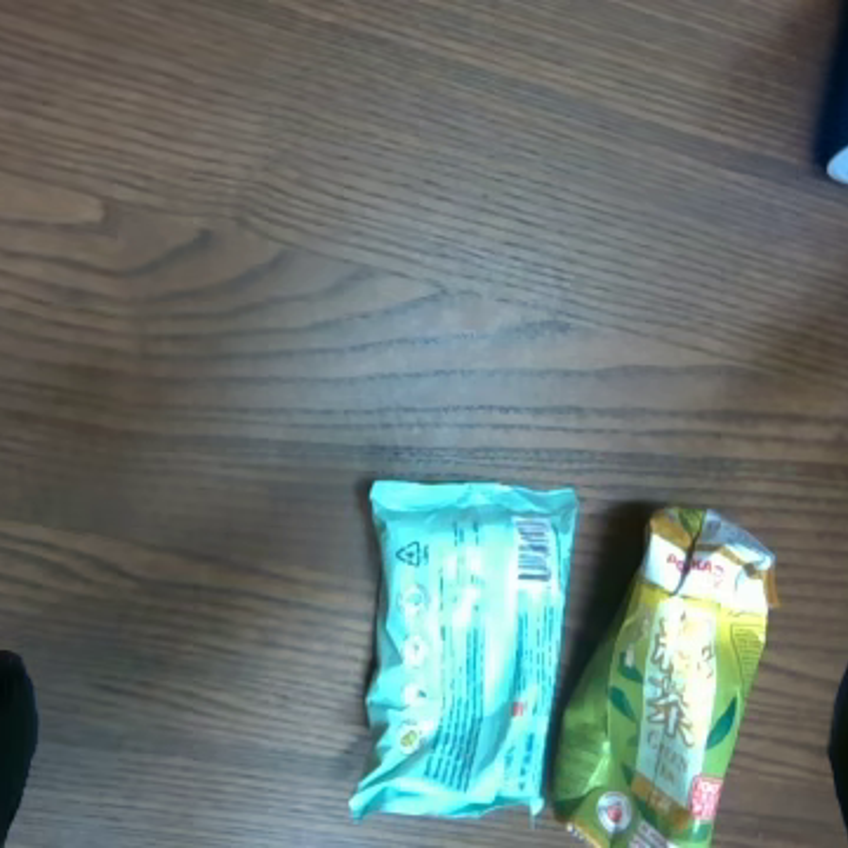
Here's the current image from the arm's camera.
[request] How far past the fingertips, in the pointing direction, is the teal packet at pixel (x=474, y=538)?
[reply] 0.171 m.
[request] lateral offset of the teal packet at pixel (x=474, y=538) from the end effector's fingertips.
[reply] Right 0.019 m.
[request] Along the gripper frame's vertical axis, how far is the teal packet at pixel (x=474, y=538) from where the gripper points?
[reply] Down 0.093 m.
